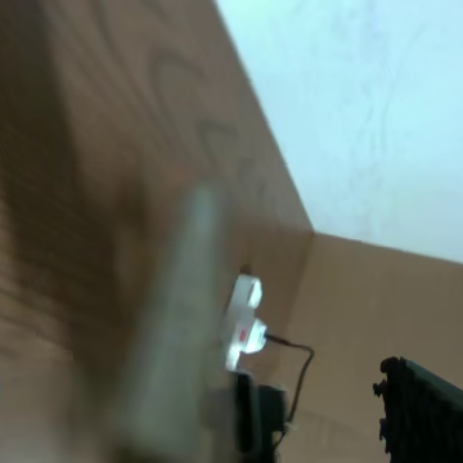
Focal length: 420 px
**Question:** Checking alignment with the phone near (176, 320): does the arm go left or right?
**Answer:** left

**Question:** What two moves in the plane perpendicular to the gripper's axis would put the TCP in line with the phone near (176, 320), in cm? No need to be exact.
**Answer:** left by 3 centimeters / down by 24 centimeters

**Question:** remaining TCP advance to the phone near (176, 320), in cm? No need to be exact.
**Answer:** 33 centimeters

